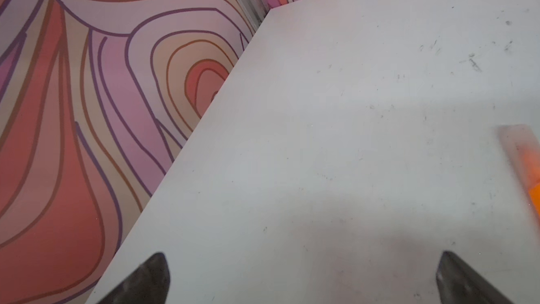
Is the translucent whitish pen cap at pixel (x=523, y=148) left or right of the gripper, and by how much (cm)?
12.6 centimeters right, approximately.
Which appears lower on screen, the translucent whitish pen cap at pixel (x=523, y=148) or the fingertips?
In the picture, the fingertips appear lower than the translucent whitish pen cap at pixel (x=523, y=148).
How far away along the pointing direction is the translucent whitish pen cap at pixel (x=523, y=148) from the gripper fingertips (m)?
0.068 meters.
